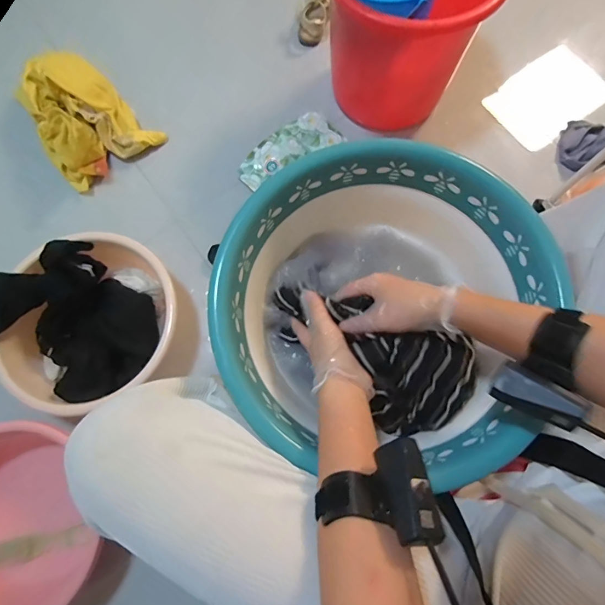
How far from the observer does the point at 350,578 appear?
0.888 feet

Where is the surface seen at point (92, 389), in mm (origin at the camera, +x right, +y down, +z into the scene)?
(-365, 150, 686)

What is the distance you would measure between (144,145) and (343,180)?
60.5 centimetres

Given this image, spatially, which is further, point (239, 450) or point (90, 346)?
point (90, 346)

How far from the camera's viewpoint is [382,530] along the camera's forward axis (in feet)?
0.966

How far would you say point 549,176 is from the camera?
878 millimetres

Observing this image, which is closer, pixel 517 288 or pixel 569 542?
pixel 569 542

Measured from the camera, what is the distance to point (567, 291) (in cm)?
42.0

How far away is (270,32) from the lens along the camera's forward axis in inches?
62.97

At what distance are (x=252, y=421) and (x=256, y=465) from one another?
0.051 meters

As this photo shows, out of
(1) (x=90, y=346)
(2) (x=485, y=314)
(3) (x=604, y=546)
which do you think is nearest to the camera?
(3) (x=604, y=546)

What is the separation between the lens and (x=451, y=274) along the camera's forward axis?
549 mm

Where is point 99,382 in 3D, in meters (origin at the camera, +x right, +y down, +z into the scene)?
(-0.355, 0.141, 0.693)

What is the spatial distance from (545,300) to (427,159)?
0.202 metres

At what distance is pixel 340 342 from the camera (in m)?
0.411

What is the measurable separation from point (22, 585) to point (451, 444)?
0.743m

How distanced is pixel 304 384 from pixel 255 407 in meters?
0.124

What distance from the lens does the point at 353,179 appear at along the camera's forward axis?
1.598ft

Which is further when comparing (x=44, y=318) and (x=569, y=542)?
(x=44, y=318)

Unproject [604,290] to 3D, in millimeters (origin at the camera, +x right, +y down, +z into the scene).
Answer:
(337, -13, 447)

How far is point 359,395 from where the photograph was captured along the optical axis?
1.262 ft

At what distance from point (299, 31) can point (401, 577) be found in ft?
3.633

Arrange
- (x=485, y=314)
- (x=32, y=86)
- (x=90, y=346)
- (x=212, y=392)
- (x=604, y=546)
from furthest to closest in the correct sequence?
(x=32, y=86)
(x=90, y=346)
(x=212, y=392)
(x=485, y=314)
(x=604, y=546)
